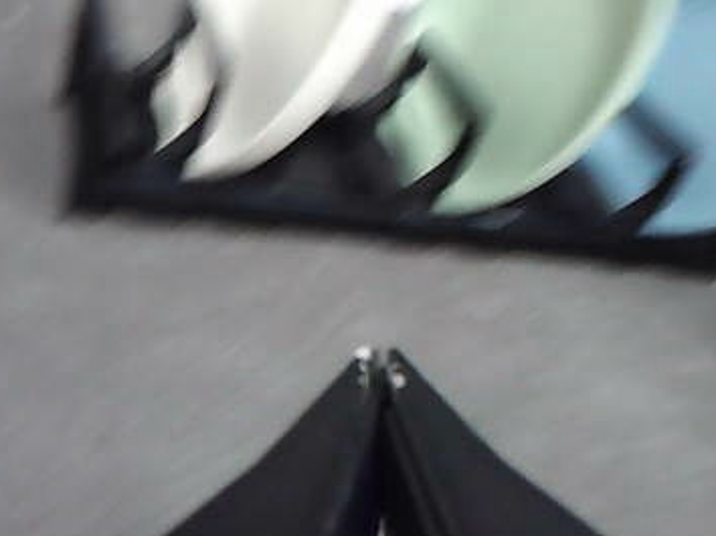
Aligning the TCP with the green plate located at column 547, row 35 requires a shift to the right.
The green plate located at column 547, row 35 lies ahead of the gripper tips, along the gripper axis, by 41 cm.
